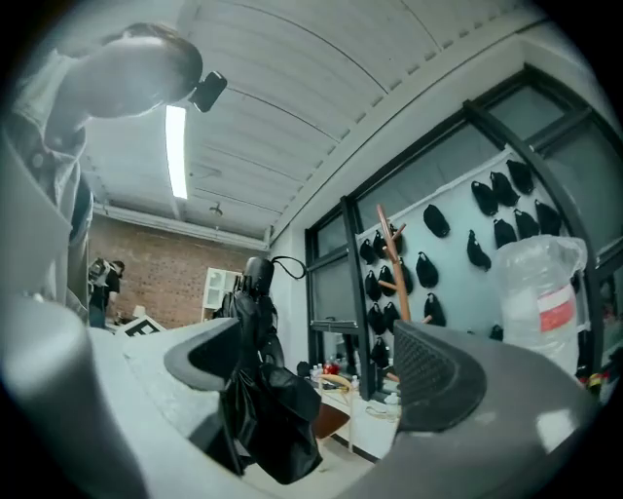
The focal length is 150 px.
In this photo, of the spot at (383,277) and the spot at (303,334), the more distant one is the spot at (303,334).
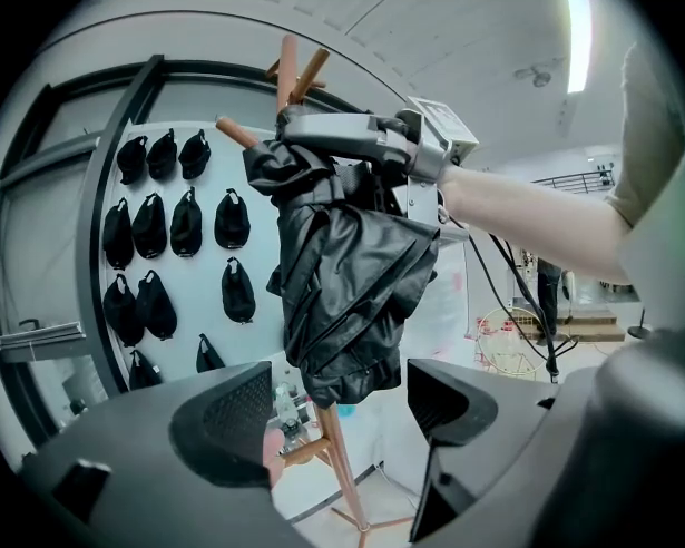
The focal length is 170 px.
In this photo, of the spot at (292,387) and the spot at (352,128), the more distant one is the spot at (292,387).
